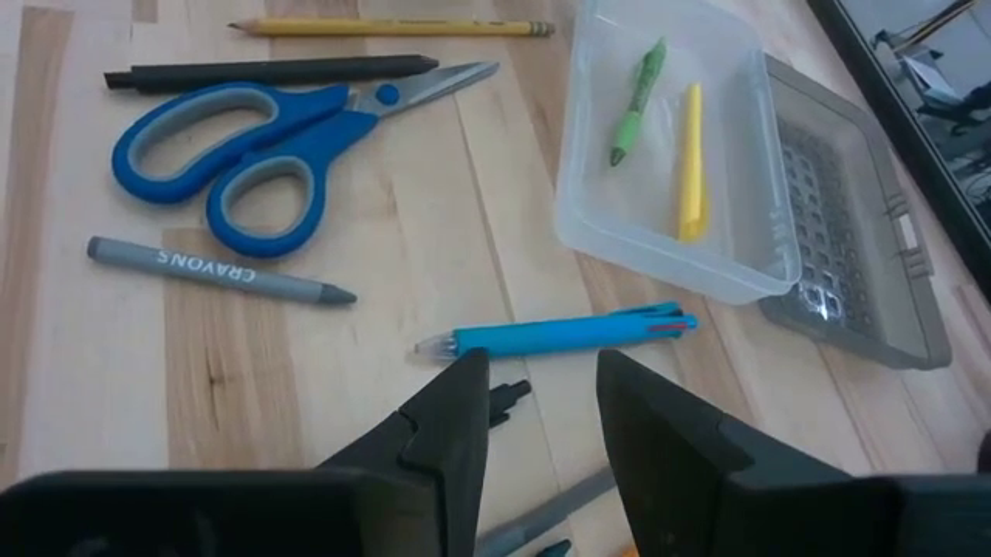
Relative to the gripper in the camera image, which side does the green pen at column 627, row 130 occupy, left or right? Right.
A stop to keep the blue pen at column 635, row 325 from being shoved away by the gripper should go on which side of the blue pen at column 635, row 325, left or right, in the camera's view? Right.
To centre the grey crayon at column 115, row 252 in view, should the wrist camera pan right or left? Left.
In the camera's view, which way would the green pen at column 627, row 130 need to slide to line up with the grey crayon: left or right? Left.
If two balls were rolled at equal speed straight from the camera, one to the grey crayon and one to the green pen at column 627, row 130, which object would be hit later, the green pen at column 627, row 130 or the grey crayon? The green pen.
